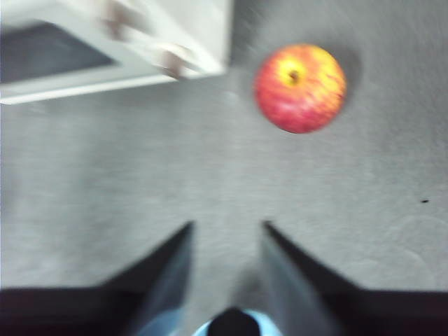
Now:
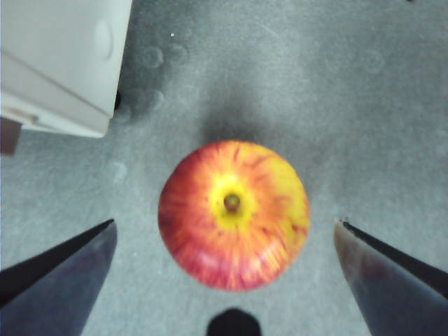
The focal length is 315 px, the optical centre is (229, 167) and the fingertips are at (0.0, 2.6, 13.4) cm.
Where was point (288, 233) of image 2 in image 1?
[325, 79]
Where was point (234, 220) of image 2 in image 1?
[295, 84]
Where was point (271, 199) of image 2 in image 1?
[313, 65]
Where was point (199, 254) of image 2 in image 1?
[277, 102]
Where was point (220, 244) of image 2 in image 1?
[288, 94]
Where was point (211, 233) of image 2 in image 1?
[282, 90]
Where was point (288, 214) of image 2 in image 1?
[323, 69]
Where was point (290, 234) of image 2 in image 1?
[326, 80]
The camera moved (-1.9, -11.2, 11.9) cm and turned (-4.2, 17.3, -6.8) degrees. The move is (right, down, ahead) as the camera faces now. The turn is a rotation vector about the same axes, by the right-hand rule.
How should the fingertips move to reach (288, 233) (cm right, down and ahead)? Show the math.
Same point in image 1: (325, 79)
Lens distortion: small
With the camera's turn undone = (325, 79) rotated by (4.2, -17.3, 6.8) degrees = (239, 65)
Disparity in y = 65 - 233 = -168 px
Pixels from centre = 65 - 167 = -102 px
Depth = (focal length * move down - pixels from centre * move ahead) / disparity = (315 * (-11.2) - (-102) * 11.9) / (-168) = (-3528 - (-1213.8)) / (-168) = -2314.2 / (-168) = 13.8 cm
Right of the camera = (x - centre x) * depth / focal length = (288 - 229) * 13.8 / 315 = 2.6 cm
Down from the camera = (y - centre y) * depth / focal length = (233 - 167) * 13.8 / 315 = 2.9 cm
Offset = (right, down, depth) - fingertips = (2.6, 2.9, 13.8) - (0.0, 2.6, 13.4) = (2.6, 0.3, 0.4) cm
Between the fingers? maybe
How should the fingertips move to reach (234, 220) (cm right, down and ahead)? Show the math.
Same point in image 1: (295, 84)
Lens distortion: small
With the camera's turn undone = (295, 84) rotated by (4.2, -17.3, 6.8) degrees = (210, 64)
Disparity in y = 64 - 220 = -156 px
Pixels from centre = 64 - 167 = -103 px
Depth = (focal length * move down - pixels from centre * move ahead) / disparity = (315 * (-11.2) - (-103) * 11.9) / (-156) = (-3528 - (-1225.7)) / (-156) = -2302.3 / (-156) = 14.8 cm
Right of the camera = (x - centre x) * depth / focal length = (234 - 229) * 14.8 / 315 = 0.2 cm
Down from the camera = (y - centre y) * depth / focal length = (220 - 167) * 14.8 / 315 = 2.5 cm
Offset = (right, down, depth) - fingertips = (0.2, 2.5, 14.8) - (0.0, 2.6, 13.4) = (0.2, -0.1, 1.4) cm
Between the fingers? maybe
